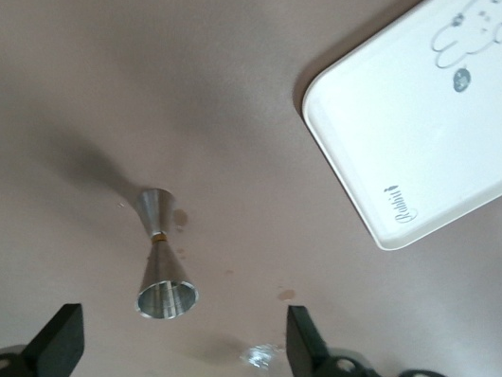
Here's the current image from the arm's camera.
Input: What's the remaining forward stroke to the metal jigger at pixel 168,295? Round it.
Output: around 13 centimeters
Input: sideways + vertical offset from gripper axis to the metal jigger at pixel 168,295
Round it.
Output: left 2 centimeters and down 3 centimeters
